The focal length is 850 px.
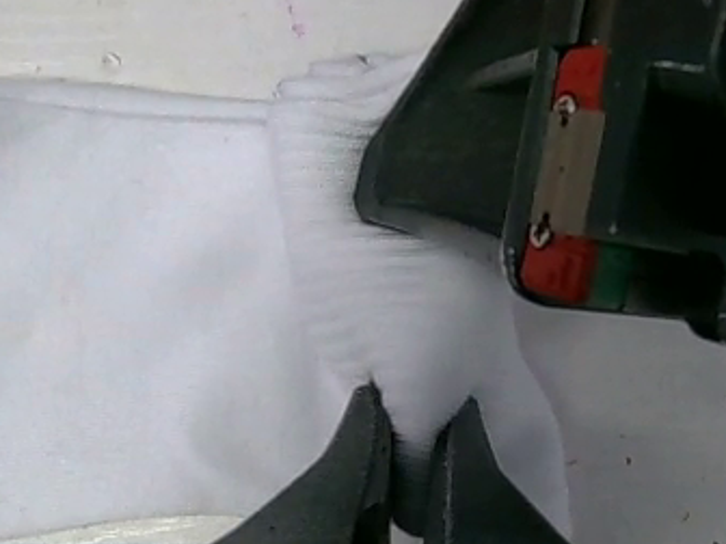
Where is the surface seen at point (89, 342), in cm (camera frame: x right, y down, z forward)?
(-5.2, 1.4, 16.9)

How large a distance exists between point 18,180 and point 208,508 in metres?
0.073

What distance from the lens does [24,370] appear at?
16.8cm

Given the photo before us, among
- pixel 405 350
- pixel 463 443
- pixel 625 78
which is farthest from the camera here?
pixel 405 350

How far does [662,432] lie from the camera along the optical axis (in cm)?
17.4

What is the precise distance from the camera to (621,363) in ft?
0.575

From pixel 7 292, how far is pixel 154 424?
3.7 cm

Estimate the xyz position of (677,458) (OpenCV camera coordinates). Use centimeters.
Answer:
(6.8, 4.0, 17.4)

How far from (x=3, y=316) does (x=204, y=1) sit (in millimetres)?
74

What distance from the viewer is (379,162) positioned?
144 mm

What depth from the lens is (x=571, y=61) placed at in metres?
0.065

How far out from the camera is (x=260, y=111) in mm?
176

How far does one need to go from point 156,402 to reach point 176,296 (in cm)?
2.1

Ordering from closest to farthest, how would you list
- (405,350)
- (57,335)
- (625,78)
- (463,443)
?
(625,78), (463,443), (405,350), (57,335)

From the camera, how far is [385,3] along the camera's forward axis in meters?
0.180

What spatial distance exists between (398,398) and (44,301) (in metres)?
0.075

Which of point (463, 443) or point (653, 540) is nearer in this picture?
point (463, 443)

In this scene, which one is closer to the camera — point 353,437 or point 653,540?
point 353,437

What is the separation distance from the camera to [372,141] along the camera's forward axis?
14.6cm

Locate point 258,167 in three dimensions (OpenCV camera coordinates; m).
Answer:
(-0.021, -0.021, 0.175)

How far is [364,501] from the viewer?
0.093 meters

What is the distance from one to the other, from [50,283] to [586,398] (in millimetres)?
109

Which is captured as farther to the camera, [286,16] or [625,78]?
[286,16]
